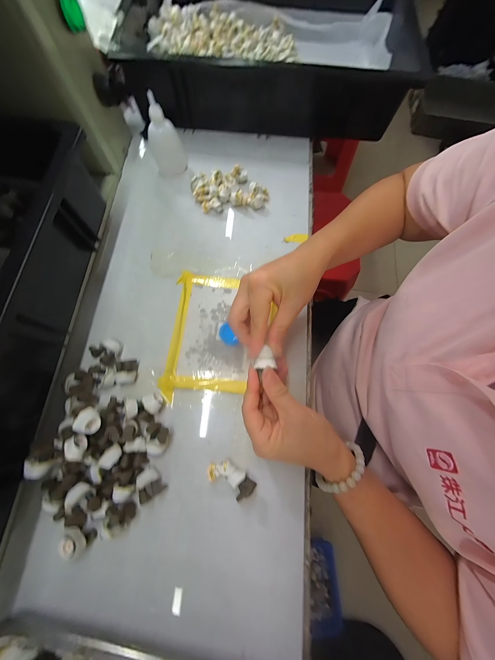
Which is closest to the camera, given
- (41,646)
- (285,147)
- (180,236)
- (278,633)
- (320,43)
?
(41,646)

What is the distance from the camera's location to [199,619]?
21.4 cm

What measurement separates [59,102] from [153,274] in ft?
0.696

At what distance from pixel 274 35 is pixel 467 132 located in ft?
6.591

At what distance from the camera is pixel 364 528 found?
208mm

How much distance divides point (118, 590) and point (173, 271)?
0.349m

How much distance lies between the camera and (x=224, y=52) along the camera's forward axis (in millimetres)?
429

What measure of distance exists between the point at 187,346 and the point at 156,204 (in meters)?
0.228

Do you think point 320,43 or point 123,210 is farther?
point 320,43

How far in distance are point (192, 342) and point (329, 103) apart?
0.432 metres

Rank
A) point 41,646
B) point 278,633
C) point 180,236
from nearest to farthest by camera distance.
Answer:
1. point 41,646
2. point 278,633
3. point 180,236

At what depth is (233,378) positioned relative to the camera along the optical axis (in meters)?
0.269

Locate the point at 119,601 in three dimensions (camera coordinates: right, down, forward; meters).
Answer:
(-0.121, 0.257, 0.214)

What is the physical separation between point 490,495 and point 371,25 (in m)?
0.745

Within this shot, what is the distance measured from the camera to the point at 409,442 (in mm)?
214

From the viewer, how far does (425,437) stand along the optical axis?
0.646 feet

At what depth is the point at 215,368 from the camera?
27.2 centimetres

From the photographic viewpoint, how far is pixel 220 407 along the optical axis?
26.5 cm

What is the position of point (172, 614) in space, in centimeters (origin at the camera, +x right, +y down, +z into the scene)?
(-7.1, 27.0, 21.4)

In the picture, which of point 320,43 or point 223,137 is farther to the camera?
point 320,43

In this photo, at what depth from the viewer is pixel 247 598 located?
23.9cm

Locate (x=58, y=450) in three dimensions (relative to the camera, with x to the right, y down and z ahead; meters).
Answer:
(-0.184, 0.117, 0.220)
